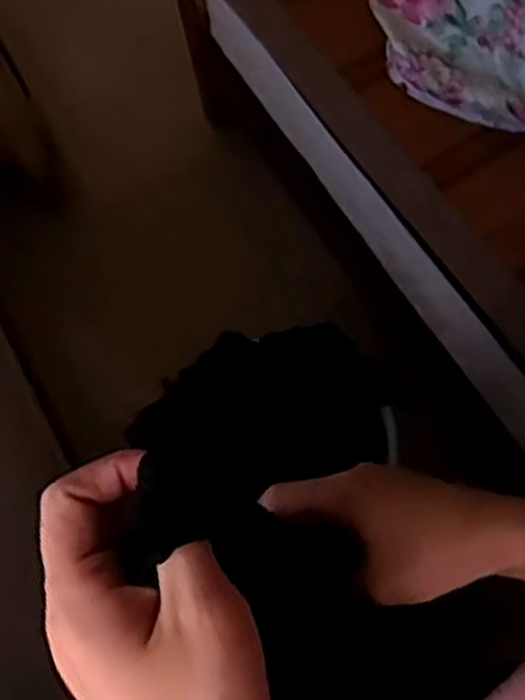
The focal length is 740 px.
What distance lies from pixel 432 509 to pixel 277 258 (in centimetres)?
121.1

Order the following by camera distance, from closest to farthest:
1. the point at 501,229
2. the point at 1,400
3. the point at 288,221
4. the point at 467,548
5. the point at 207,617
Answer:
1. the point at 207,617
2. the point at 467,548
3. the point at 501,229
4. the point at 1,400
5. the point at 288,221

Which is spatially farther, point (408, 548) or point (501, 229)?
point (501, 229)

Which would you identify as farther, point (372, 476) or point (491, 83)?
point (491, 83)

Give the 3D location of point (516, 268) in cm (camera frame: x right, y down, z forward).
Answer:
(30.3, -9.5, 85.6)

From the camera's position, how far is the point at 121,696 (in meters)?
0.26

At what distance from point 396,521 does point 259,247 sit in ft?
4.29

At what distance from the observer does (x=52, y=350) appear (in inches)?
59.72

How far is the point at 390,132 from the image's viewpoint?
95.2 cm

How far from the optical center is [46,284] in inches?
58.81

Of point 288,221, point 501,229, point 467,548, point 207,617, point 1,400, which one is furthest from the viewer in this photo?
point 288,221

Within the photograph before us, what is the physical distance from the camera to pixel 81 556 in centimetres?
26.8

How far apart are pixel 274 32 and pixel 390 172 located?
27.0cm

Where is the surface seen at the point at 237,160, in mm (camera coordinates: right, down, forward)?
(-52, -399, 1540)

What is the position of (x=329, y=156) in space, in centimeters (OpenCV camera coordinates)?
(9.5, -27.6, 103.1)

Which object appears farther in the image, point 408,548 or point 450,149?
point 450,149

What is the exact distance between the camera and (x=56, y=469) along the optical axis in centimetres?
128.8

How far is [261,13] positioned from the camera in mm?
996

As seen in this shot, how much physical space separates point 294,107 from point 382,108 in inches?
5.39

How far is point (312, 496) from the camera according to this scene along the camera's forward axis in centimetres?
40.0

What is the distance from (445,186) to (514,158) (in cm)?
9.9

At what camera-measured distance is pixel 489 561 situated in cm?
36.7

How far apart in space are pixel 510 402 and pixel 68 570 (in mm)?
749
